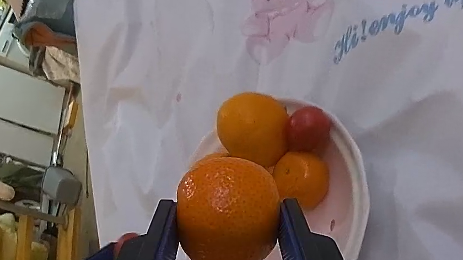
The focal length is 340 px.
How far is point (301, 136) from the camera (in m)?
0.24
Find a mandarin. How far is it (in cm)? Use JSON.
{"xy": [226, 211], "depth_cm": 10.5}
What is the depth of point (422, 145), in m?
0.19
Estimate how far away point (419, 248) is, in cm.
16.7
